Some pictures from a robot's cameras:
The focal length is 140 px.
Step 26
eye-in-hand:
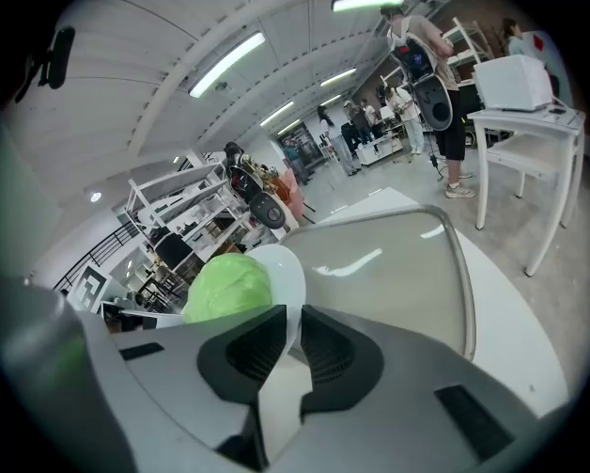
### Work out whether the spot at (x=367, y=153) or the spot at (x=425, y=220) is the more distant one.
spot at (x=367, y=153)

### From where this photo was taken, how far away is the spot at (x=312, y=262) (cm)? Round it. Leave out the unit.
26

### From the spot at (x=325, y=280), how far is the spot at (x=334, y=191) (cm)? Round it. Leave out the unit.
292

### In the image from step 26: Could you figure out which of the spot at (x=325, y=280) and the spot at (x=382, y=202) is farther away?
spot at (x=382, y=202)

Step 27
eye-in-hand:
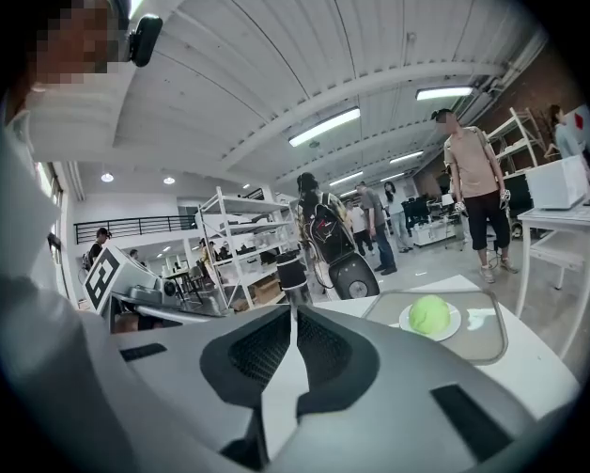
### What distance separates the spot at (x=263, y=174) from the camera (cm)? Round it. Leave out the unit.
370

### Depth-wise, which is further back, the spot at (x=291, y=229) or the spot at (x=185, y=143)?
spot at (x=291, y=229)

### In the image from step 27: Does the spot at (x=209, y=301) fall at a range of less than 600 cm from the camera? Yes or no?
yes

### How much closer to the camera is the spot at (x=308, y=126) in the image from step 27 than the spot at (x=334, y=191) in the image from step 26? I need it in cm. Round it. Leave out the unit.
59

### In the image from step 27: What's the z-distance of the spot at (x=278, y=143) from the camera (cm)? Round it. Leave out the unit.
257

